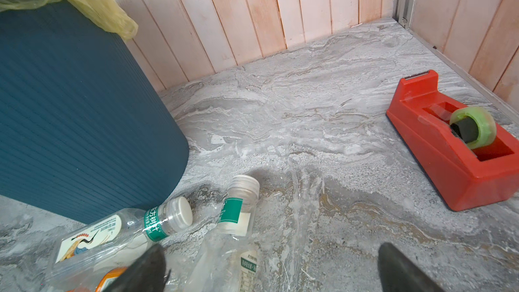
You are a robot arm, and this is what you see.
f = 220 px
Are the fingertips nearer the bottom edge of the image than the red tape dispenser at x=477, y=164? Yes
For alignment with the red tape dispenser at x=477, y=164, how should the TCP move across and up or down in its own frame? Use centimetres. Right by 19.0 cm, down by 3.1 cm
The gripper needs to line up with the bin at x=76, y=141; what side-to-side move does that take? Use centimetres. Left by 20.1 cm
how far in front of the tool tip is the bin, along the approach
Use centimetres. 14.5 cm
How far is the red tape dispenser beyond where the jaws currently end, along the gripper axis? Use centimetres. 10.3 cm
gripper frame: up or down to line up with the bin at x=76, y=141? Down
